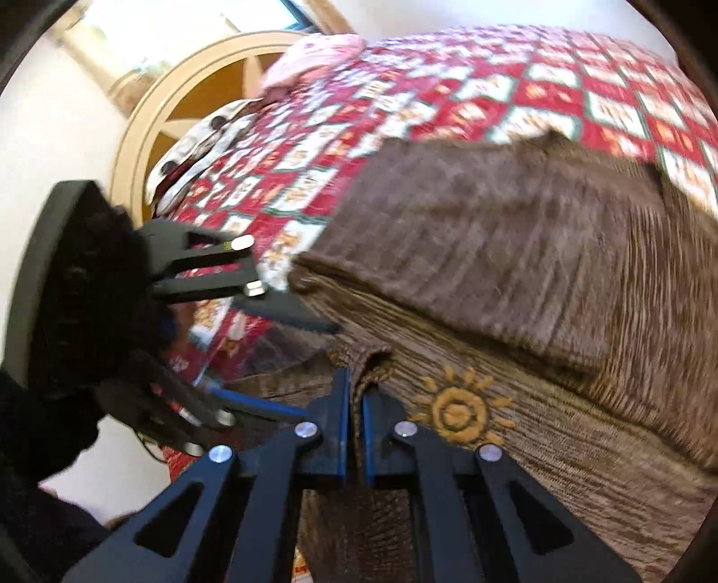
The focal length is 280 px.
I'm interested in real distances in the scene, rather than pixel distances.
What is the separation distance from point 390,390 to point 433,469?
8.6cm

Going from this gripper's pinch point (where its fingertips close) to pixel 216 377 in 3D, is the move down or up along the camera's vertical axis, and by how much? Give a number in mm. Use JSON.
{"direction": "down", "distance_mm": 28}

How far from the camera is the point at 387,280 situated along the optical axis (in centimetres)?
17.6

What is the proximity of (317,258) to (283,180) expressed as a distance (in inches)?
9.19

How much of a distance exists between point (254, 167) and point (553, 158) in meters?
0.516

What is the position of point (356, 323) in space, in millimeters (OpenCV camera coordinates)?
(3, 10, 174)

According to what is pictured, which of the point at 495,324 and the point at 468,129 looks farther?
the point at 468,129

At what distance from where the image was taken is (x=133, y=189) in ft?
2.935

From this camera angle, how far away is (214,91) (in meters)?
0.920

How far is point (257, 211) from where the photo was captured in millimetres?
353

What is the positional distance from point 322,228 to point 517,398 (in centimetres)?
20.0

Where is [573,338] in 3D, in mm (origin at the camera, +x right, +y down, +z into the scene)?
(111, 16, 104)

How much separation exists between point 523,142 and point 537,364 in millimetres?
186

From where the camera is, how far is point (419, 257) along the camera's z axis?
0.569ft

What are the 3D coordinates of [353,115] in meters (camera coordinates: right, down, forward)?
(0.004, -0.333, 0.394)

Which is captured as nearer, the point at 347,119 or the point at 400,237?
the point at 400,237

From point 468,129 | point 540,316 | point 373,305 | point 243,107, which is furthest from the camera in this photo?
point 243,107

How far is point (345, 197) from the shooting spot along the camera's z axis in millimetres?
247

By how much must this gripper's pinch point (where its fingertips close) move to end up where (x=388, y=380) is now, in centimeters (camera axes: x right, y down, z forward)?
(1.9, 0.4, 1.8)

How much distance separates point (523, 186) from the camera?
0.156 metres

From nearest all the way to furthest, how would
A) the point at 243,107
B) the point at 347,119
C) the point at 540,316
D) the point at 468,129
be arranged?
the point at 540,316, the point at 468,129, the point at 347,119, the point at 243,107

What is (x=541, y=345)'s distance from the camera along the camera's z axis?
11.2 cm

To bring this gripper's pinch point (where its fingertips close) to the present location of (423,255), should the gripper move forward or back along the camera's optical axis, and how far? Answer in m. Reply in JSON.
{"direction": "forward", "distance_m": 0.043}

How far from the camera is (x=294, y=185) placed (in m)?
0.341

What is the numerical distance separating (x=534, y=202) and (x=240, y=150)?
793 mm

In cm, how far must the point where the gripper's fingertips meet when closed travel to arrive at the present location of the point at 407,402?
3.1

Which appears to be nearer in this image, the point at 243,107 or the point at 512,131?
the point at 512,131
